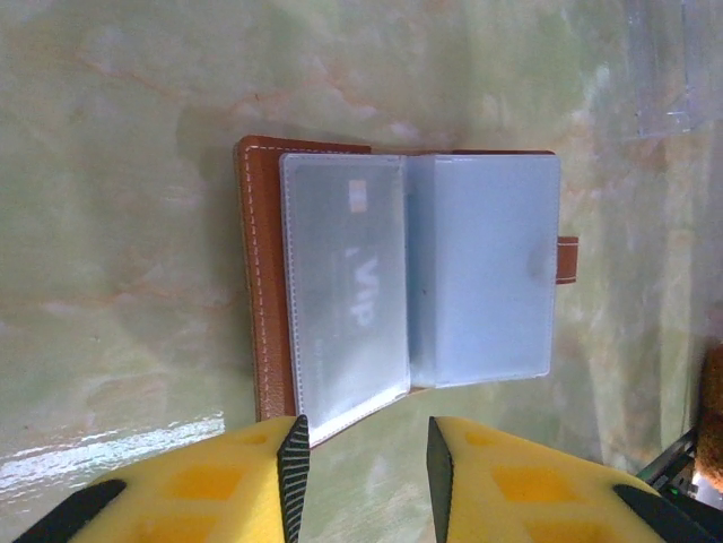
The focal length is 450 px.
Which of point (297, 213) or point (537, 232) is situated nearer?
point (297, 213)

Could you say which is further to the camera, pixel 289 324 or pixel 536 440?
pixel 536 440

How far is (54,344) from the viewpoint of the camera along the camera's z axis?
11.2 centimetres

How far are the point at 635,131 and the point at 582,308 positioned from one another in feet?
0.454

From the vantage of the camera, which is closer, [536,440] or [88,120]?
[88,120]

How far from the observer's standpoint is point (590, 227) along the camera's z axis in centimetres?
29.2

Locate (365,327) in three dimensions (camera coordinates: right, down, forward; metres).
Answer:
(0.001, 0.020, 0.159)

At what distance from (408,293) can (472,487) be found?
0.356 ft

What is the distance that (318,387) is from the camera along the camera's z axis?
0.147m

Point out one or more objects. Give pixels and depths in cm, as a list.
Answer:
- holder [395, 284]: 16.8 cm

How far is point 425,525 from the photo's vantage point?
217 millimetres

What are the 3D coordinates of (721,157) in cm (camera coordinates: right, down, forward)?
(37.9, -11.9, 46.3)

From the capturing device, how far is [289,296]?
0.450 feet

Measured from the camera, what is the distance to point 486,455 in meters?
0.073

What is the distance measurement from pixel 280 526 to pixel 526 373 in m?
0.143

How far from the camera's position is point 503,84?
217mm

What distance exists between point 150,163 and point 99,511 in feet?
0.303

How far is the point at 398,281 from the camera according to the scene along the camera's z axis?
0.168 metres
